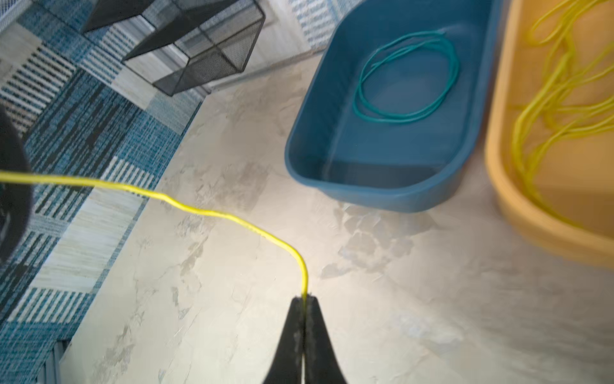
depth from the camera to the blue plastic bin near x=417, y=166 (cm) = 21.2
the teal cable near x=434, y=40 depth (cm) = 25.4
